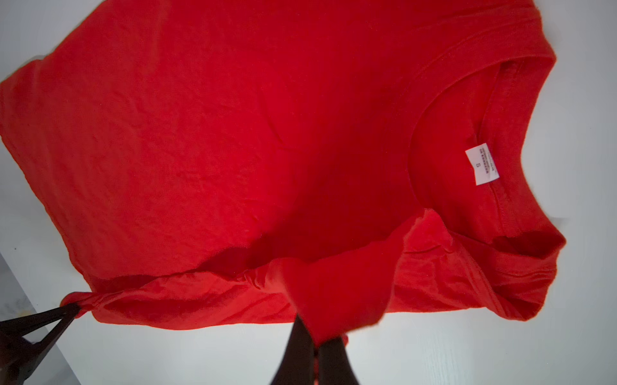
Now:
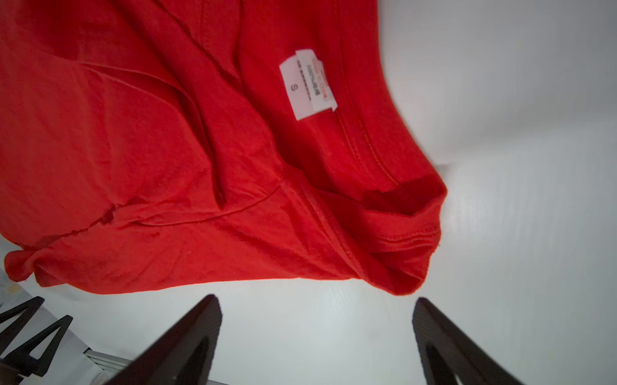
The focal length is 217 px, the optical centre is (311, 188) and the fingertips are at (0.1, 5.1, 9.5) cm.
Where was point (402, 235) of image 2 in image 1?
[527, 271]
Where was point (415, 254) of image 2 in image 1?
[536, 286]
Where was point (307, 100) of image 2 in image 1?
[485, 173]
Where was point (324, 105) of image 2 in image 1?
[495, 177]
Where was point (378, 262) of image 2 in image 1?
[500, 294]
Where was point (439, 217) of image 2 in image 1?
[557, 258]
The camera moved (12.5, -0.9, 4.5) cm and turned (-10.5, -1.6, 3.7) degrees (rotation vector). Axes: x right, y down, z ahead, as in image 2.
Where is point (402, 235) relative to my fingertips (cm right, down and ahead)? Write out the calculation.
Same point in image 1: (527, 271)
Lens distortion: small
Without the rotation = (527, 271) rotated by (10.5, 1.6, -3.7) degrees = (533, 216)
Parallax in x = 533 - 402 = 131 px
Pixels from centre = 533 - 311 = 222 px
Depth = (focal length * move right - pixels from centre * move ahead) / parallax = (217 * 12.5 - 222 * 4.5) / 131 = (2712.5 - 999) / 131 = 1713.5 / 131 = 13.1 cm
Right of the camera: about 5.5 cm
Down from the camera: about 2.6 cm
Offset = (right, down, depth) - fingertips = (5.5, 2.6, 13.1) - (0.1, 5.1, 9.5) = (5.4, -2.5, 3.6) cm
Between the fingers? no
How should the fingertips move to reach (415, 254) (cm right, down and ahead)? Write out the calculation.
Same point in image 1: (536, 286)
Lens distortion: small
Without the rotation = (536, 286) rotated by (10.5, 1.6, -3.7) degrees = (540, 229)
Parallax in x = 540 - 415 = 125 px
Pixels from centre = 540 - 311 = 229 px
Depth = (focal length * move right - pixels from centre * move ahead) / parallax = (217 * 12.5 - 229 * 4.5) / 125 = (2712.5 - 1030.5) / 125 = 1682 / 125 = 13.5 cm
Right of the camera: about 6.5 cm
Down from the camera: about 3.8 cm
Offset = (right, down, depth) - fingertips = (6.5, 3.8, 13.5) - (0.1, 5.1, 9.5) = (6.4, -1.3, 4.0) cm
Between the fingers? no
